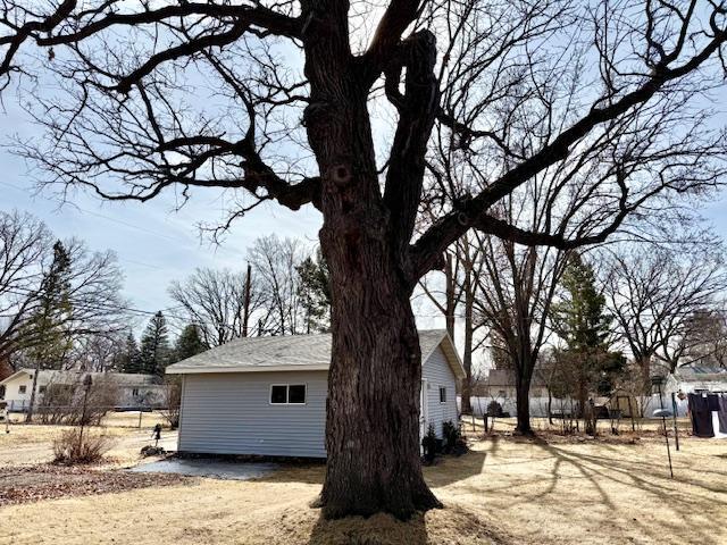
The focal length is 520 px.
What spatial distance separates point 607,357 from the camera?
76.5 feet

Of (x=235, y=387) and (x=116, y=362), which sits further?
(x=116, y=362)

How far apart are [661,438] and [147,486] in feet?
60.5

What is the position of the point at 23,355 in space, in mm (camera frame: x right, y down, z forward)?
(-23951, 5878, 36562)

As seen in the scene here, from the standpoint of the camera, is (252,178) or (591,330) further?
(591,330)

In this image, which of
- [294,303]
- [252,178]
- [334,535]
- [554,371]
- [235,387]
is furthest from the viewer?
[294,303]

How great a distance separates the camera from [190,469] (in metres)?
12.6

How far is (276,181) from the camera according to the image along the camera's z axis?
6488 mm

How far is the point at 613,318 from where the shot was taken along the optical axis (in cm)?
3312

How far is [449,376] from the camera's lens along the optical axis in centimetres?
1903

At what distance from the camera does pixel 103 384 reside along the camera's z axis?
27656 mm

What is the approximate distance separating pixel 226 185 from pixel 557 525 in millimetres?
6075

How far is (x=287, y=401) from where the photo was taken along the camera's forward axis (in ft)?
47.3

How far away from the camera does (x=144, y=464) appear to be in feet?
43.9

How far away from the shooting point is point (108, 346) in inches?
1766

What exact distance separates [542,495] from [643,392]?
780 inches

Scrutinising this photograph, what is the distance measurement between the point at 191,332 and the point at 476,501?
39.6m

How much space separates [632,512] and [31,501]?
9.09 meters

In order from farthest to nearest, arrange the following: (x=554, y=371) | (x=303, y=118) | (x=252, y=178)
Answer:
(x=554, y=371)
(x=252, y=178)
(x=303, y=118)

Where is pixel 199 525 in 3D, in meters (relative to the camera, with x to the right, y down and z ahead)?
(-1.85, 2.85, 5.86)

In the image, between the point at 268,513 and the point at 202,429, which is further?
the point at 202,429

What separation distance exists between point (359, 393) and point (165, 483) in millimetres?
7580

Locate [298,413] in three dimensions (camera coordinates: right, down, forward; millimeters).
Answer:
(-1787, 3870, 14211)
